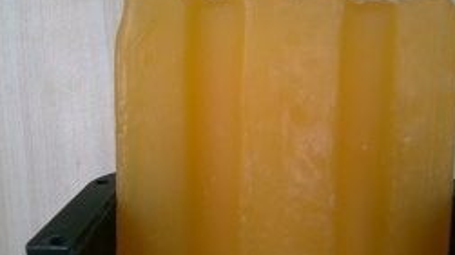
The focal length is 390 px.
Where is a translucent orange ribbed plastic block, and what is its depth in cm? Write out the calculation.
Position in the image: (287, 183)
Endpoints: (116, 183), (452, 183)
Apparent span = 452 − 116 = 336 px
Real span ≈ 6.5 cm
Distance from the camera = focal length × real span / apparent span = 390 × 6.5 / 336 = 7.5 cm
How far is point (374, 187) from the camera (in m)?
0.07
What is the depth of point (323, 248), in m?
0.07
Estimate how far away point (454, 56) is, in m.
0.07
